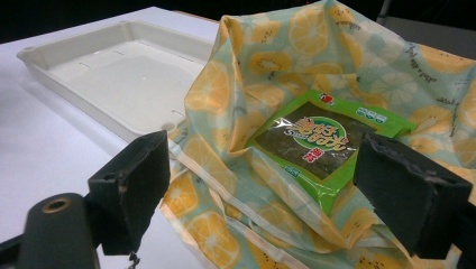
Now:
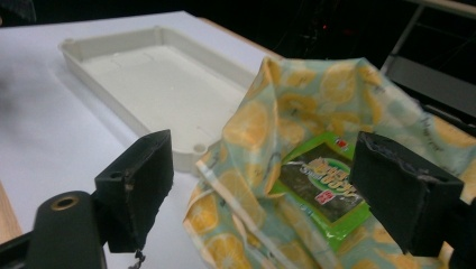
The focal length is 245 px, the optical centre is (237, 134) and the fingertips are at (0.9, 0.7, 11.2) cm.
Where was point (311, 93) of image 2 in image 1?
[281, 47]
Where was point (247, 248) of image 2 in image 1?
[227, 221]
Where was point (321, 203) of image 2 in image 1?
[309, 162]
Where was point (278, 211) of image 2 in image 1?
[252, 172]
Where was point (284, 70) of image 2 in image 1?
[245, 26]
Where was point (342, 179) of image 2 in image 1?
[331, 134]
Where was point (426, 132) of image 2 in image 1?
[414, 64]
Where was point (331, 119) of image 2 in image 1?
[315, 78]
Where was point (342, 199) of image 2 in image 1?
[332, 155]
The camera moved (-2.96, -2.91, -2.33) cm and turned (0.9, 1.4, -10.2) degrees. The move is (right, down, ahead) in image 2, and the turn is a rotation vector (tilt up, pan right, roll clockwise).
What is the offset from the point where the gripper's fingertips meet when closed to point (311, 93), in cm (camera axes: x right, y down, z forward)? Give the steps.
Match in image 1: (281, 47)
Lens distortion: small
Corrected for the turn = (281, 47) rotated by (-0.9, -1.4, 10.2) degrees = (289, 60)
Shift in y = 60 - 93 = -33 px
Pixels from centre = 60 - 134 = -74 px
Depth = (focal length * move down - pixels from centre * move ahead) / shift = (245 * (-2.91) - (-74) * (-2.33)) / (-33) = (-712.95 - 172.42) / (-33) = -885.37 / (-33) = 26.8 cm
Right of the camera = (x - centre x) * depth / focal length = (311 - 237) * 26.8 / 245 = 8.1 cm
Down from the camera = (y - centre y) * depth / focal length = (93 - 134) * 26.8 / 245 = -4.5 cm
Offset = (right, down, depth) - fingertips = (8.1, -4.5, 26.8) - (0.9, 0.7, 11.2) = (7.2, -5.2, 15.6) cm
Between the fingers? no
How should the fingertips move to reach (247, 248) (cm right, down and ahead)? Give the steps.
Match in image 1: (227, 221)
Lens distortion: small
Corrected for the turn = (227, 221) rotated by (-0.9, -1.4, 10.2) degrees = (205, 222)
Shift in x = 205 - 247 = -42 px
Pixels from centre = 205 - 237 = -32 px
Depth = (focal length * move right - pixels from centre * move ahead) / shift = (245 * (-2.96) - (-32) * (-2.33)) / (-42) = (-725.2 - 74.56) / (-42) = -799.76 / (-42) = 19.0 cm
Right of the camera = (x - centre x) * depth / focal length = (247 - 237) * 19.0 / 245 = 0.8 cm
Down from the camera = (y - centre y) * depth / focal length = (248 - 134) * 19.0 / 245 = 8.8 cm
Offset = (right, down, depth) - fingertips = (0.8, 8.8, 19.0) - (0.9, 0.7, 11.2) = (-0.1, 8.1, 7.8) cm
Between the fingers? no
